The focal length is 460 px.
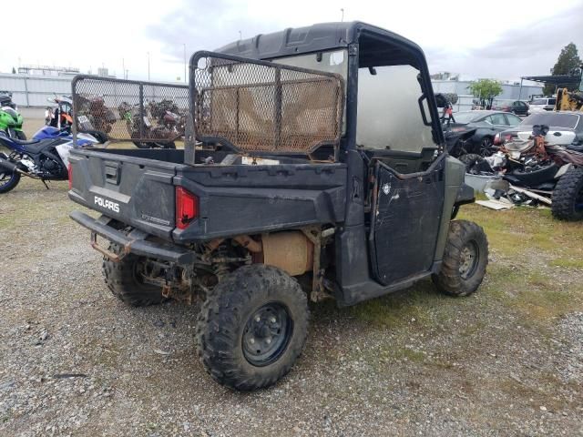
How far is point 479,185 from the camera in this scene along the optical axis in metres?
9.09

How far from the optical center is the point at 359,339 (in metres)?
3.56

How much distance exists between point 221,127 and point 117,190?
797 mm

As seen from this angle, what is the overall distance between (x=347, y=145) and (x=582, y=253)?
4505 millimetres

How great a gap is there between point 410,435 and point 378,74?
285cm

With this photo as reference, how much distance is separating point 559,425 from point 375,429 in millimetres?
1088

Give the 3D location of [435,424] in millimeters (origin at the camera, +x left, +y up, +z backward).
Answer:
(-833, -1191, -2641)

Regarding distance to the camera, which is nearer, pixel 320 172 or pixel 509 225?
pixel 320 172

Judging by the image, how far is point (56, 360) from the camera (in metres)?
3.11

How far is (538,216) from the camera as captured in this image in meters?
7.79

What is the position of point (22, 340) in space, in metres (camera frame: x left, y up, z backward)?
(1.97, -0.89, -3.36)

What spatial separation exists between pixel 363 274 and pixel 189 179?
1.60 meters

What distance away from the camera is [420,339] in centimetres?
362

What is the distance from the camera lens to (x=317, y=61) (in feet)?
10.8

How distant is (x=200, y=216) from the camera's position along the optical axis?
7.90 ft

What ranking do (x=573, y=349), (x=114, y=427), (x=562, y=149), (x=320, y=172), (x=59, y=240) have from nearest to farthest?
(x=114, y=427), (x=320, y=172), (x=573, y=349), (x=59, y=240), (x=562, y=149)

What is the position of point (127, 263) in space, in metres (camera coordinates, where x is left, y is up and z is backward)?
(1.34, -0.37, -3.73)

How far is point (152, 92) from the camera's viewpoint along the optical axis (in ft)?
13.4

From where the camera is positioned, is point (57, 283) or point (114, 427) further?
point (57, 283)

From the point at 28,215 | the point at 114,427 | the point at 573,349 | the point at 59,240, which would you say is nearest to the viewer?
the point at 114,427

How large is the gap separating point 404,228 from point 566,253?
357 cm

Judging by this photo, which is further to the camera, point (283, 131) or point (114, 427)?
point (283, 131)

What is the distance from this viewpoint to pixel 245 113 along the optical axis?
2975 mm
